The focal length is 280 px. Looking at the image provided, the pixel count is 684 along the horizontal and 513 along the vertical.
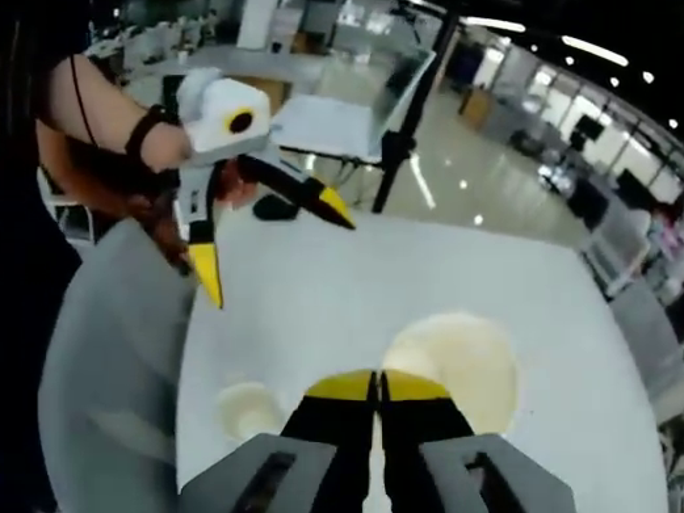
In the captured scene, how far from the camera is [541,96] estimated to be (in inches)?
149.63

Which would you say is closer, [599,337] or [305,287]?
[305,287]

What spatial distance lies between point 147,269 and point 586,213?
15.714 ft

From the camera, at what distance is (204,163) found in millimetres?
210

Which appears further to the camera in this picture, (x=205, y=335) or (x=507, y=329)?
(x=507, y=329)

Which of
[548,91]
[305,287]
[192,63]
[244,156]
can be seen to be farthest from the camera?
[548,91]

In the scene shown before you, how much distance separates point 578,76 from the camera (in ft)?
9.922

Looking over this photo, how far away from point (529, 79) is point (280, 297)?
617.1 centimetres

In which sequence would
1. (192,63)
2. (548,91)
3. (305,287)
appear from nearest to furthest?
1. (305,287)
2. (192,63)
3. (548,91)

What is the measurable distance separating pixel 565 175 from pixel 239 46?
706.1 centimetres

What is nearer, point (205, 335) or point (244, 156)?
point (244, 156)

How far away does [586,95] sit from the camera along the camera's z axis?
3.083 meters

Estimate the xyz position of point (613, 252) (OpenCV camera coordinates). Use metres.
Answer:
(2.042, -0.008, 1.364)

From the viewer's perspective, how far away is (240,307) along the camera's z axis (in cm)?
43.1

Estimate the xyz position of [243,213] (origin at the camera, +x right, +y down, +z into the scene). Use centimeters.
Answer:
(-21.5, -9.2, 57.6)

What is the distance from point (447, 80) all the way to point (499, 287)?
19.887 ft

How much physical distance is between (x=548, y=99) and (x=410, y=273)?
5.912 m

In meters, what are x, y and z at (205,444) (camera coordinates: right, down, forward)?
(-0.189, 0.247, 0.276)

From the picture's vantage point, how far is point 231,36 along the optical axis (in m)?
4.194

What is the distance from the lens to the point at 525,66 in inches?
144.70

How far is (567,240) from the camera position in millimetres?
2740

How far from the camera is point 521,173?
382.2cm

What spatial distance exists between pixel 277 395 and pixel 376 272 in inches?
11.85
